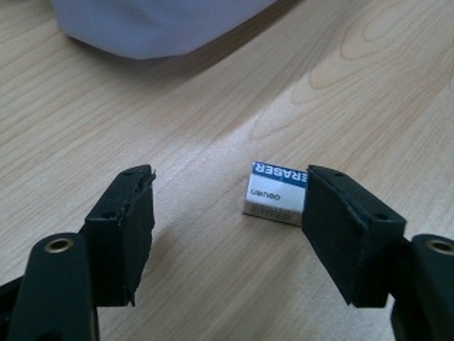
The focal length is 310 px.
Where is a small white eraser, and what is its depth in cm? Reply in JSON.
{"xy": [275, 192], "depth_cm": 11.6}
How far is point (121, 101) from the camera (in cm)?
14.8
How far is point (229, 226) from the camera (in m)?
0.117
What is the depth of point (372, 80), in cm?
15.7
